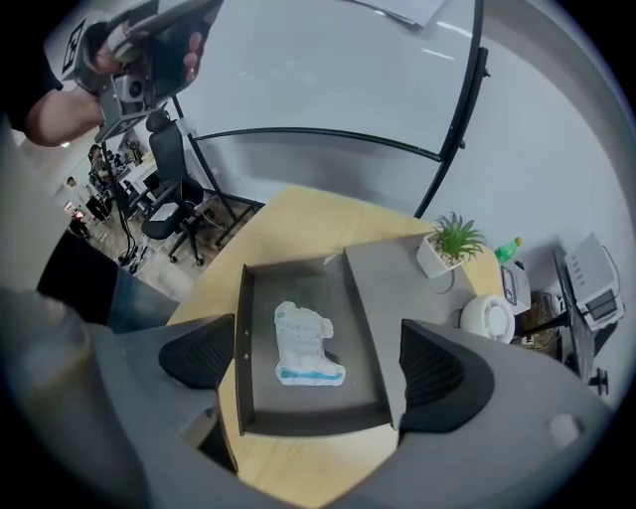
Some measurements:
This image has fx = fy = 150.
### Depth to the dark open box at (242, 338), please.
17.7 centimeters

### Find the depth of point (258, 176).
108.3 centimeters

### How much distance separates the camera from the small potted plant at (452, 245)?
14.3 centimeters

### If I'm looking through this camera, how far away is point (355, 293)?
19.3 centimeters

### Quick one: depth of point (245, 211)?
146.3 centimeters

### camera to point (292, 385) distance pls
15.2 centimeters

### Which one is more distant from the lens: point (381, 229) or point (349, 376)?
point (381, 229)

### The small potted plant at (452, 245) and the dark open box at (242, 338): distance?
29.5 centimeters

